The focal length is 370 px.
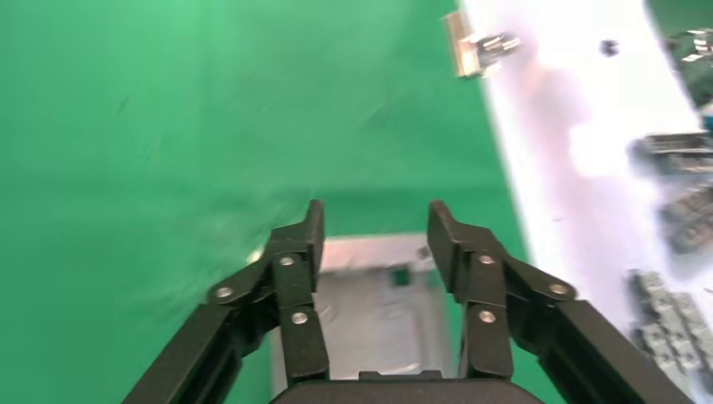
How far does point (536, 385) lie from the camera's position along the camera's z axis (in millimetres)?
263

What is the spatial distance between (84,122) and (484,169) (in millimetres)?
307

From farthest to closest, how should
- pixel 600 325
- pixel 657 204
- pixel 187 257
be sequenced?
pixel 657 204 > pixel 187 257 > pixel 600 325

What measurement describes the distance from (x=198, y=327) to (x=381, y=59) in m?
0.294

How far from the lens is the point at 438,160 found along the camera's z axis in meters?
0.311

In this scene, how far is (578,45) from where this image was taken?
404 mm

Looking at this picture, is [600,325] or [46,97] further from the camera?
[46,97]

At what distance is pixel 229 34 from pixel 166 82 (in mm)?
67

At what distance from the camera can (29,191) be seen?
0.228 meters

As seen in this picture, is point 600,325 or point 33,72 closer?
point 600,325

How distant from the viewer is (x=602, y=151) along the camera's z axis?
0.364m

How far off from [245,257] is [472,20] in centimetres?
32.2

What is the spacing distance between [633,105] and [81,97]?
51.5cm

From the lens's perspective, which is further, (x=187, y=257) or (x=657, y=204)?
(x=657, y=204)

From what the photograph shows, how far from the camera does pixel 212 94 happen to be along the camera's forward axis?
0.910 ft

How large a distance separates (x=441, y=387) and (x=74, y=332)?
23.5 centimetres

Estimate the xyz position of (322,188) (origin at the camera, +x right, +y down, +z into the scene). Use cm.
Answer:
(-2.7, -1.3, 27.7)

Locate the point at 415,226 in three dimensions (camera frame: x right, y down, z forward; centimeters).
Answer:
(4.4, 1.6, 28.6)

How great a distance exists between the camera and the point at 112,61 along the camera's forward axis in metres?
0.266

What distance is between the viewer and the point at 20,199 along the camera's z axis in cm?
22.5

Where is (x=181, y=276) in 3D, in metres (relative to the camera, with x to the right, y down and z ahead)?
(-0.114, 0.045, 0.235)

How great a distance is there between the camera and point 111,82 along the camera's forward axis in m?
0.261

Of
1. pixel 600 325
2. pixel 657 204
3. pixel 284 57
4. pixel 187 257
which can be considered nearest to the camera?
pixel 600 325
